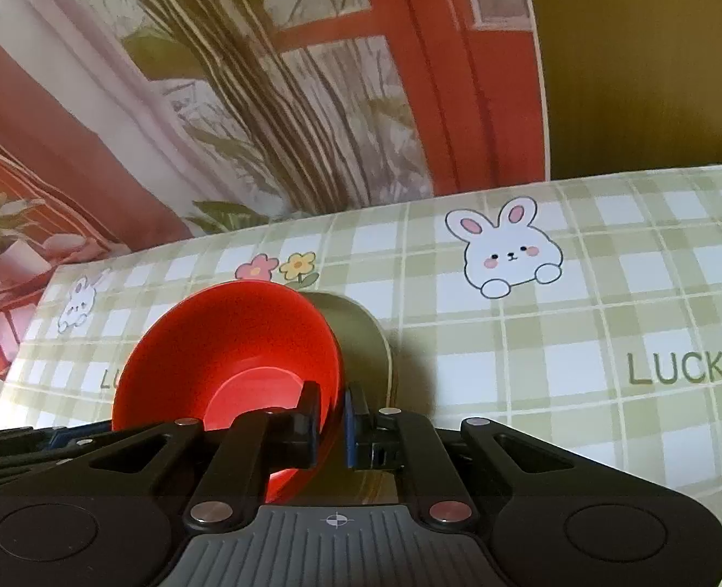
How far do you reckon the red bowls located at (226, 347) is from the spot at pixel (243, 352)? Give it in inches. about 0.3in
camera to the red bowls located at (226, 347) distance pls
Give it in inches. about 7.6in
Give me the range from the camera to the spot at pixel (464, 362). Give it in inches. about 9.2in
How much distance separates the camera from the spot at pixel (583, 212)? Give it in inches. about 10.7in
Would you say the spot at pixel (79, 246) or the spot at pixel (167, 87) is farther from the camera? the spot at pixel (79, 246)
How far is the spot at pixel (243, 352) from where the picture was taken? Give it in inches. about 7.7in
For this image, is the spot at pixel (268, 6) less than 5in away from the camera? no
